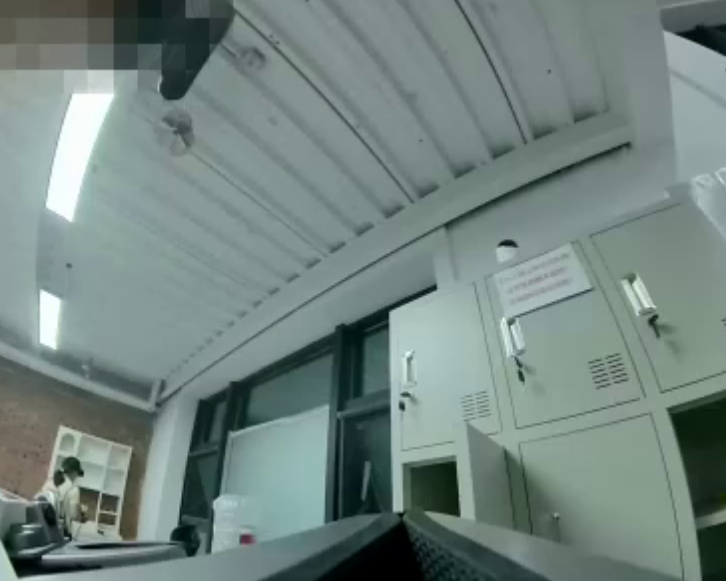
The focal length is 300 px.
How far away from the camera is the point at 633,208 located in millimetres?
1015

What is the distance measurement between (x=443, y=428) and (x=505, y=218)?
1.219 meters

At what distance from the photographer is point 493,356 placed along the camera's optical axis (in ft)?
2.108

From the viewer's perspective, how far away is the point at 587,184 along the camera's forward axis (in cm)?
123.8

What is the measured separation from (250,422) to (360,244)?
2022 mm

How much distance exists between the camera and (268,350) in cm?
262.9

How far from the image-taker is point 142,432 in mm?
3399

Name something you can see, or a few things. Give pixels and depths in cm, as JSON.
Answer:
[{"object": "upper-row doors", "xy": [561, 336], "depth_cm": 56.0}]

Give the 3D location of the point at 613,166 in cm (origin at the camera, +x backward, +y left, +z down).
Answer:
(-119.0, -117.3, -67.4)

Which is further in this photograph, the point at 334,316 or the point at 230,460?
the point at 230,460

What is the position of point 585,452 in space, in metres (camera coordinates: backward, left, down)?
(-0.403, -0.401, 0.276)

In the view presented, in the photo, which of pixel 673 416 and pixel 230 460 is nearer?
pixel 673 416

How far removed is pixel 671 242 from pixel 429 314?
0.636m

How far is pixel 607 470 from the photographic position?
14.16 inches

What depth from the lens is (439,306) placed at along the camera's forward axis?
835mm

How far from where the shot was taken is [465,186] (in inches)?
64.38

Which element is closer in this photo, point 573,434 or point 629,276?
point 573,434

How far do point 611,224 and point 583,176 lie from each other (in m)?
0.909
